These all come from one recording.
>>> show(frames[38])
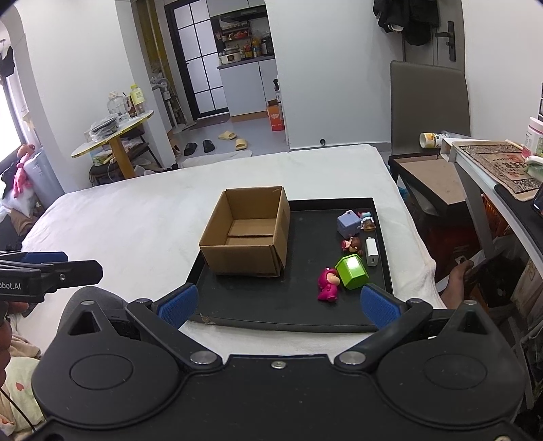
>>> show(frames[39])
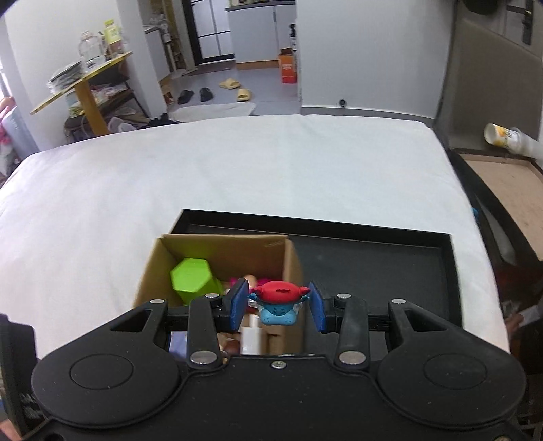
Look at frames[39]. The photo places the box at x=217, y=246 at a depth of 26.0 centimetres.
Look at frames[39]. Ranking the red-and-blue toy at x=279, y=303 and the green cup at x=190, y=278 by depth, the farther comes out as the green cup.
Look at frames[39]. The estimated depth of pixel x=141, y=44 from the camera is 125.9 centimetres.
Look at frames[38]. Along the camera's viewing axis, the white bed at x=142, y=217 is 79.6 centimetres out.
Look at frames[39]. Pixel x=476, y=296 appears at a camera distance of 26.1 centimetres.
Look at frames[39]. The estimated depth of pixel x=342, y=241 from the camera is 34.8 centimetres.
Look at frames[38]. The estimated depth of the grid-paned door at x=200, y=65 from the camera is 284.4 centimetres.
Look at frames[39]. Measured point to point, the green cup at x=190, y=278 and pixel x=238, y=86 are 210.8 centimetres apart.
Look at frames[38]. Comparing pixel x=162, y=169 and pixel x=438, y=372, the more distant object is pixel x=162, y=169.
